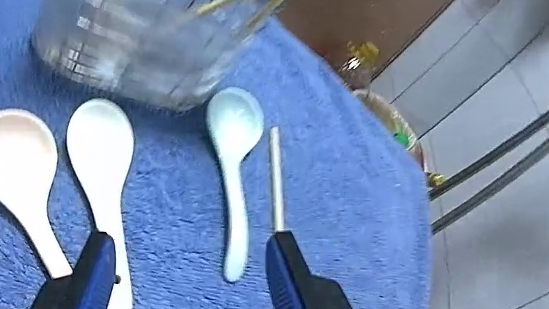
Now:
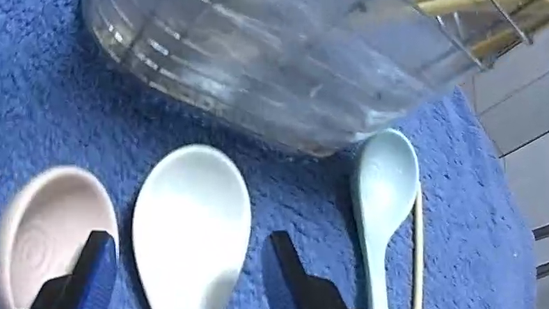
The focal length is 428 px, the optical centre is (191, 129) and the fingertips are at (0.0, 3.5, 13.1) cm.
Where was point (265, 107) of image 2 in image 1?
[136, 81]
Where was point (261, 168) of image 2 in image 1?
[145, 119]
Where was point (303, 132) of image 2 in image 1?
[164, 93]
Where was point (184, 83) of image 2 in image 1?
[90, 75]
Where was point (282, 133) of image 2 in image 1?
[152, 96]
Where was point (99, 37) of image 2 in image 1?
[43, 55]
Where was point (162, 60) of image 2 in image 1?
[74, 64]
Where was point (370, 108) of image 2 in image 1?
[195, 73]
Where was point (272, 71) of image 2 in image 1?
[135, 59]
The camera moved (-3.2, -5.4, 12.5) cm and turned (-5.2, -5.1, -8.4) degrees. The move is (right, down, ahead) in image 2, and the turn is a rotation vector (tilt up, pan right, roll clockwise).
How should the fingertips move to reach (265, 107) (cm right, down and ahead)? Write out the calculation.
Same point in image 1: (136, 81)
Lens distortion: small
Corrected for the turn = (136, 81) rotated by (5.2, 5.1, 8.4) degrees = (184, 37)
Parallax in x = 184 - 265 = -81 px
Pixels from centre = 184 - 191 = -7 px
Depth = (focal length * move right - pixels from centre * move ahead) / parallax = (428 * (-3.2) - (-7) * 12.5) / (-81) = (-1369.6 - (-87.5)) / (-81) = -1282.1 / (-81) = 15.8 cm
Right of the camera = (x - centre x) * depth / focal length = (265 - 191) * 15.8 / 428 = 2.7 cm
Down from the camera = (y - centre y) * depth / focal length = (107 - 129) * 15.8 / 428 = -0.8 cm
Offset = (right, down, depth) - fingertips = (2.7, -0.8, 15.8) - (0.0, 3.5, 13.1) = (2.7, -4.3, 2.7) cm
Between the fingers? no
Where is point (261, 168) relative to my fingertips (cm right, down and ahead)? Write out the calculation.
Same point in image 1: (145, 119)
Lens distortion: small
Corrected for the turn = (145, 119) rotated by (5.2, 5.1, 8.4) degrees = (188, 76)
Parallax in y = 76 - 168 = -92 px
Pixels from centre = 76 - 129 = -53 px
Depth = (focal length * move down - pixels from centre * move ahead) / parallax = (428 * (-5.4) - (-53) * 12.5) / (-92) = (-2311.2 - (-662.5)) / (-92) = -1648.7 / (-92) = 17.9 cm
Right of the camera = (x - centre x) * depth / focal length = (261 - 191) * 17.9 / 428 = 2.9 cm
Down from the camera = (y - centre y) * depth / focal length = (168 - 129) * 17.9 / 428 = 1.6 cm
Offset = (right, down, depth) - fingertips = (2.9, 1.6, 17.9) - (0.0, 3.5, 13.1) = (2.9, -1.9, 4.8) cm
Between the fingers? no
